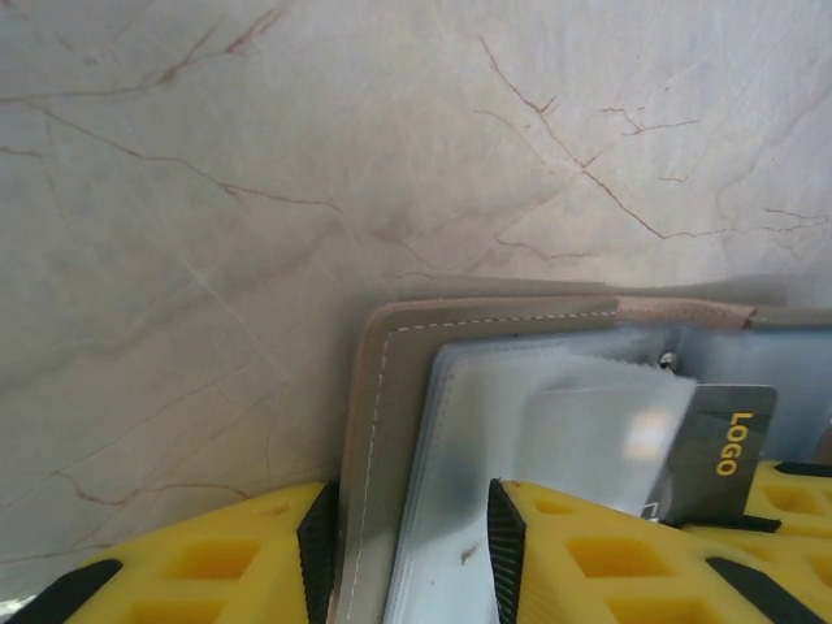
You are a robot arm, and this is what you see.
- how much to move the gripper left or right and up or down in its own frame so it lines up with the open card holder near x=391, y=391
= 0.004 meters to the left / 0.022 meters up
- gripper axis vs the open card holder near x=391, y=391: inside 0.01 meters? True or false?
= false
